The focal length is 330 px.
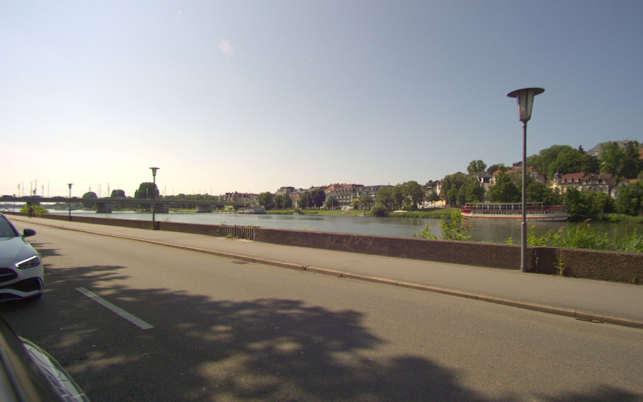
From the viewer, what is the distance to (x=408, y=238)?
32.6 feet

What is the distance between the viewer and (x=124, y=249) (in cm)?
1284

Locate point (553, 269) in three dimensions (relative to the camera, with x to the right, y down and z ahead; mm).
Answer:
(5184, 1493, 7551)

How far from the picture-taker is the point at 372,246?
10.8 m

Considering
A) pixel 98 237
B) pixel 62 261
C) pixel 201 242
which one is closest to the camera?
pixel 62 261

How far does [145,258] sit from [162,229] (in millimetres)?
11130

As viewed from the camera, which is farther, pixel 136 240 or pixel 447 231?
pixel 136 240

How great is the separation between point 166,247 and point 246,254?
4.99 meters

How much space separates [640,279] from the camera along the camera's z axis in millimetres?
6679

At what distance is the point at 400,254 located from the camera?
1008 cm

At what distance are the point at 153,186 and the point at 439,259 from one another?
18.8 m

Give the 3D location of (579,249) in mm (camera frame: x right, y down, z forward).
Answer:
(5543, 1017, 7272)

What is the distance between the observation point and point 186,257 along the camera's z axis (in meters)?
10.8

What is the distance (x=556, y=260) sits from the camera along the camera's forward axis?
756 centimetres

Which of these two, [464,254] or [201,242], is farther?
[201,242]

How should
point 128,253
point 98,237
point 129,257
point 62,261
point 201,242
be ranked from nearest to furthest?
point 62,261 < point 129,257 < point 128,253 < point 201,242 < point 98,237

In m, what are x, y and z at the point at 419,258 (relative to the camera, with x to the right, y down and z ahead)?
(2.81, 1.61, 9.66)

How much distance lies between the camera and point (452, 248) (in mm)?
9081

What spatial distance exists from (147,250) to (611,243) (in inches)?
568

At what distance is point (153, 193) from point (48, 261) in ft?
41.5

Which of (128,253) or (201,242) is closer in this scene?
(128,253)

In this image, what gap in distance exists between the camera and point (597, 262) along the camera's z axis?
7113 millimetres

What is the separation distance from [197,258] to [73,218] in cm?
3258
